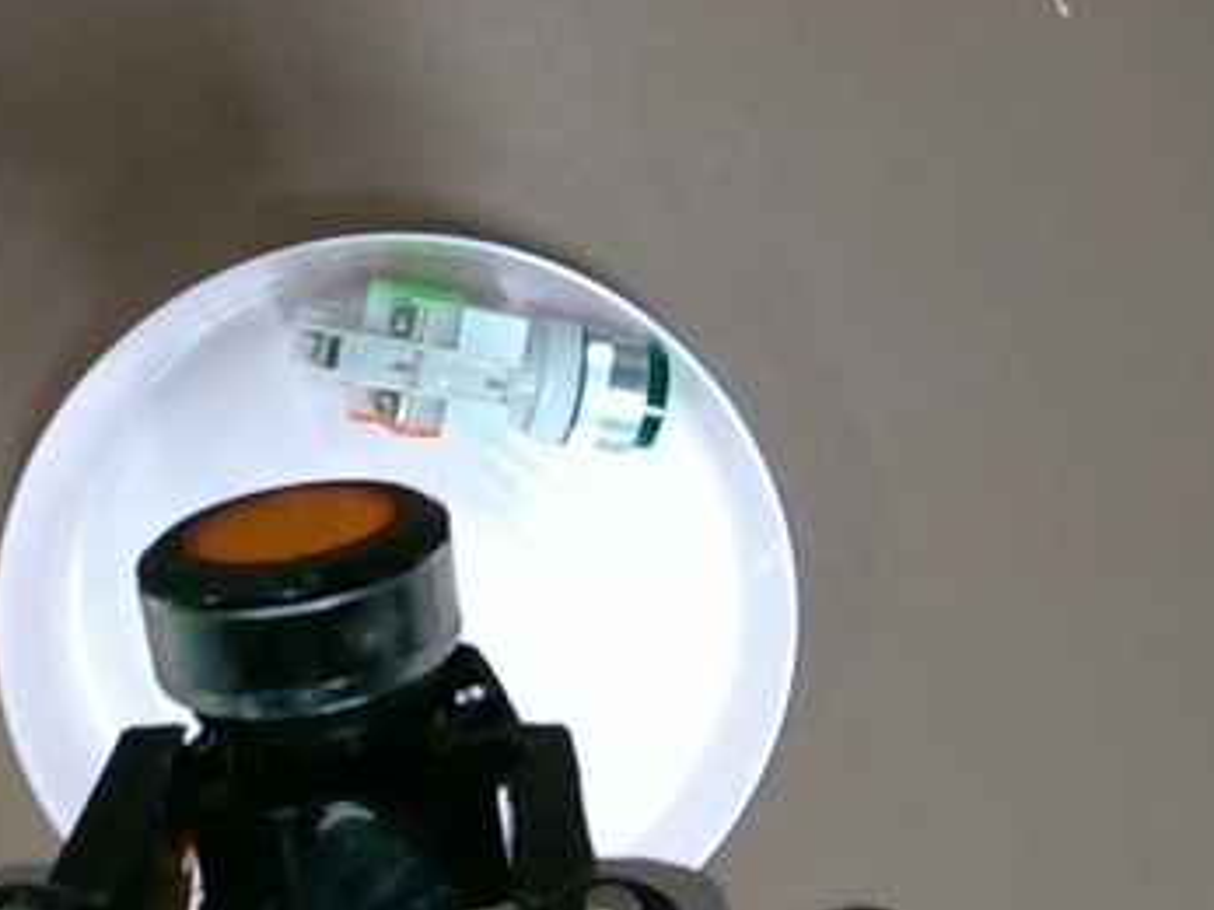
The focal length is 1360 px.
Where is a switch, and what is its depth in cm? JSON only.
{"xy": [302, 596], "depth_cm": 14.2}
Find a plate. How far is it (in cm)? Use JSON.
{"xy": [687, 631], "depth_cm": 32.2}
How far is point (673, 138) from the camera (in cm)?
31.5
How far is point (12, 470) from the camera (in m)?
0.319
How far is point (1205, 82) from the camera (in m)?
0.318
